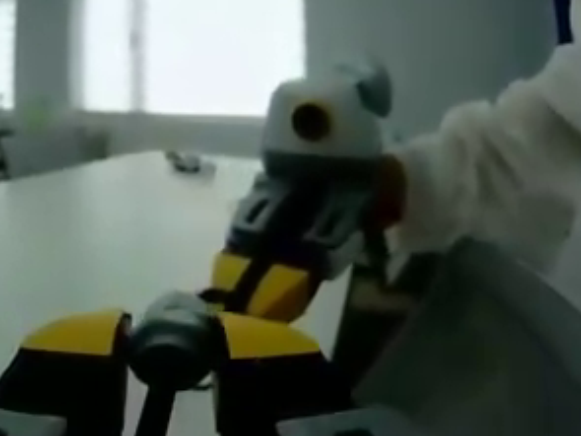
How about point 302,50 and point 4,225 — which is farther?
point 302,50

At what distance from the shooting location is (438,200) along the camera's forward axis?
312 mm

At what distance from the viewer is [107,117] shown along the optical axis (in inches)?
102.77

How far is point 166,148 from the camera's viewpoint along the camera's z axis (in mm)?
2596

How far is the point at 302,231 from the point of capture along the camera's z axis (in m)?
0.262

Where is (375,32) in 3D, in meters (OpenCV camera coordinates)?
(0.528, -1.001, 2.182)

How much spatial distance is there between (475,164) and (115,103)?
8.947 feet

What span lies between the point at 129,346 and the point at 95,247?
78.0cm

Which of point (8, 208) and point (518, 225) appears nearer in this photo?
point (518, 225)

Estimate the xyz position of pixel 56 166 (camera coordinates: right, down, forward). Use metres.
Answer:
(-0.994, -0.195, 1.571)

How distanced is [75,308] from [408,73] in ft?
7.036

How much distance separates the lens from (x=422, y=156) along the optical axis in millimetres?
313

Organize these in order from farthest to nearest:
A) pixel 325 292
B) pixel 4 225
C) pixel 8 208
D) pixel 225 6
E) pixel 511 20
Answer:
1. pixel 225 6
2. pixel 511 20
3. pixel 8 208
4. pixel 4 225
5. pixel 325 292

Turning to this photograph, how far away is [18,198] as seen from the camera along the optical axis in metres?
1.066

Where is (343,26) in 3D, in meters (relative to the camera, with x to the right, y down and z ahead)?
(0.349, -1.054, 2.205)

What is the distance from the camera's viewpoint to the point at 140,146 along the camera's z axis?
103.49 inches

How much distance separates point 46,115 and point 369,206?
3.151 metres

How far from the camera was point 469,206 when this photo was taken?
0.315 m

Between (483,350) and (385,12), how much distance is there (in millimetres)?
2288

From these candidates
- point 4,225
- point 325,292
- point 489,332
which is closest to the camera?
point 489,332

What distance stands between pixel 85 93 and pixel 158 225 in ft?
7.071

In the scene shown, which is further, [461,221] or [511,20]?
[511,20]

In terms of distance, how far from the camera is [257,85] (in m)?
2.407
